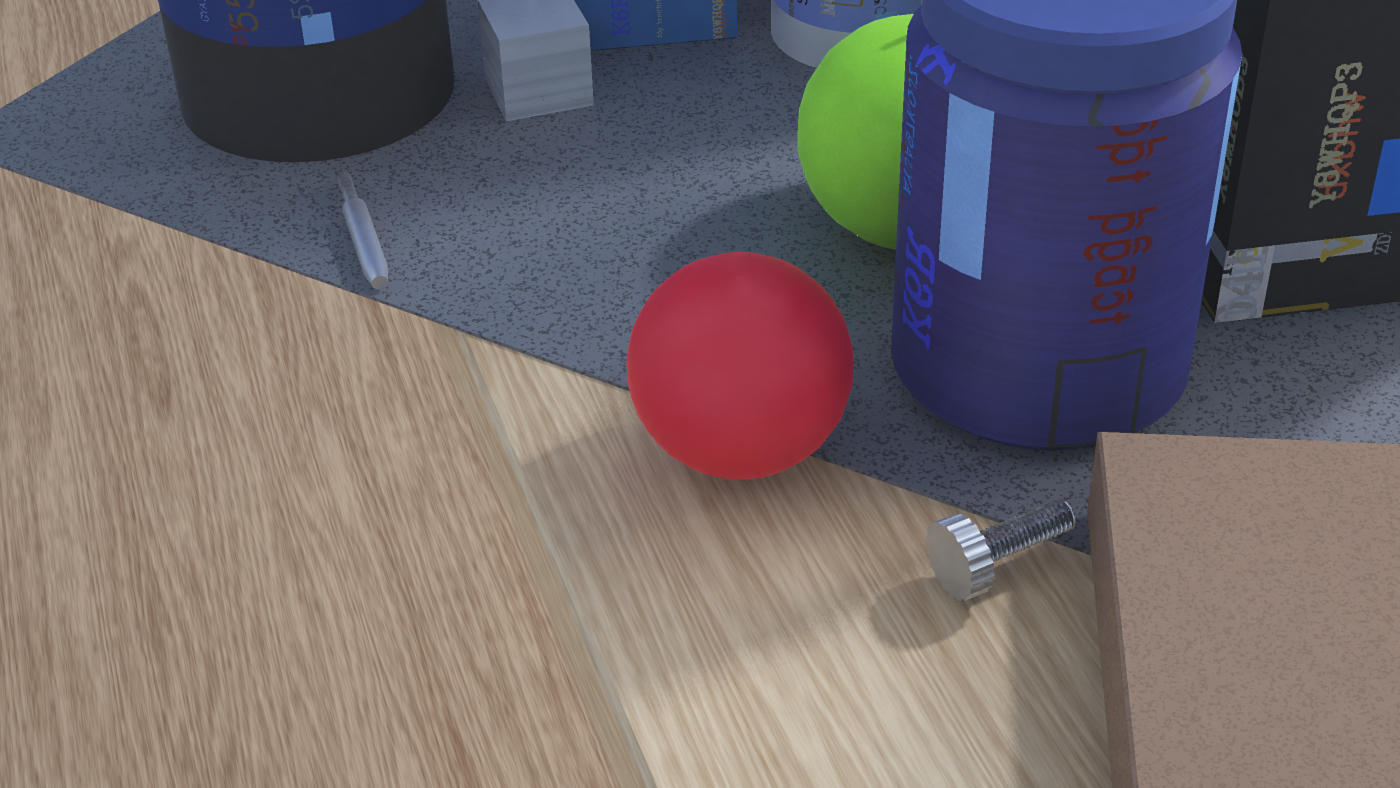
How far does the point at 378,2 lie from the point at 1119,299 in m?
0.25

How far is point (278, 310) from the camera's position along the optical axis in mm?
2159

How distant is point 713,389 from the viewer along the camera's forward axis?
0.47 meters

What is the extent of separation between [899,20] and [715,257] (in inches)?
4.44

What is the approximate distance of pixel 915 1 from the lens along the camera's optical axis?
645 millimetres

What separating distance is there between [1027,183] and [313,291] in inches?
70.86

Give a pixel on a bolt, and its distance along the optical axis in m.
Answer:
(978, 551), 0.456 m

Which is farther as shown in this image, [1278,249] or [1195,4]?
[1278,249]

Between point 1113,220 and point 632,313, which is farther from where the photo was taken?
point 632,313

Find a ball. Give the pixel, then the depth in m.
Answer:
(740, 365), 0.465 m

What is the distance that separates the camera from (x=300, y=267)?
22.75 inches

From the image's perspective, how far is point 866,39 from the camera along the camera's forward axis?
0.55 metres

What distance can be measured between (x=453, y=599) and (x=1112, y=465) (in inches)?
54.85

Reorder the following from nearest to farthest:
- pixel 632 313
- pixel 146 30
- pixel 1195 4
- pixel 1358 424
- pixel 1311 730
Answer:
pixel 1311 730 → pixel 1195 4 → pixel 1358 424 → pixel 632 313 → pixel 146 30

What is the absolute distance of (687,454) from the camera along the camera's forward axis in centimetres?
48.1

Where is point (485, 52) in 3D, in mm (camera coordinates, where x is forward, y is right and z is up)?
(649, -69, 109)

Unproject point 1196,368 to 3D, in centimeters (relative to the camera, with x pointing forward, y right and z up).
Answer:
(53.3, 13.1, 0.7)

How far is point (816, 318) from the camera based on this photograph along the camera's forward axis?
474mm

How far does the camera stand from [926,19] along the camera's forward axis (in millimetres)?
463
